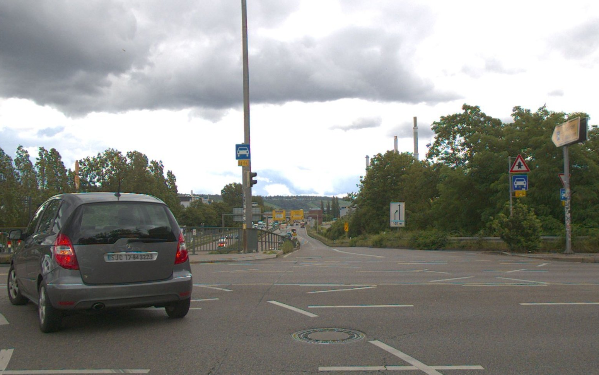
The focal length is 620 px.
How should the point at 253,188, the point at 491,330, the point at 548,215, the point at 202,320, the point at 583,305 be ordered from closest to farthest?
the point at 491,330
the point at 202,320
the point at 583,305
the point at 253,188
the point at 548,215

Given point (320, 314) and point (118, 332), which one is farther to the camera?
point (320, 314)

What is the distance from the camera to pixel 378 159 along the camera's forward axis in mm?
79112

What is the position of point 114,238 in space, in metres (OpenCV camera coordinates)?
(-2.09, 0.55, 7.12)

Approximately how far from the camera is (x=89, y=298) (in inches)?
266

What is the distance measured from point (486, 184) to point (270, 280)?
1171 inches

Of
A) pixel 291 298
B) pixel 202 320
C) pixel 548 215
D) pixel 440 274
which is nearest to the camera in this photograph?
pixel 202 320

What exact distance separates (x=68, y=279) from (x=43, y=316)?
2.21 m

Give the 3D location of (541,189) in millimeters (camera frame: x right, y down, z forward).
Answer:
(15098, 93, 38404)

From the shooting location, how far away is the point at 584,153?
34324mm

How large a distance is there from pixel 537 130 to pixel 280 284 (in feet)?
107

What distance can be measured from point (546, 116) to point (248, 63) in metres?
20.2

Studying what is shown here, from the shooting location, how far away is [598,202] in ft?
110

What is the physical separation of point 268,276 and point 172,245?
658 centimetres

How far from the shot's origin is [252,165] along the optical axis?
2792 centimetres

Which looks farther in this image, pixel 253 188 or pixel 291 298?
pixel 253 188

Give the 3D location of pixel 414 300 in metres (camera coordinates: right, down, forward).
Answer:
(1.70, 1.59, 9.18)

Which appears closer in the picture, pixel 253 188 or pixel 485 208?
pixel 253 188

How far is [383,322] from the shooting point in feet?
24.8

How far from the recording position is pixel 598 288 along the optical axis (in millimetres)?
10336

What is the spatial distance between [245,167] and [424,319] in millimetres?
17850

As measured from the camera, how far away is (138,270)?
711cm

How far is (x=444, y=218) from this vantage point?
46.1 m
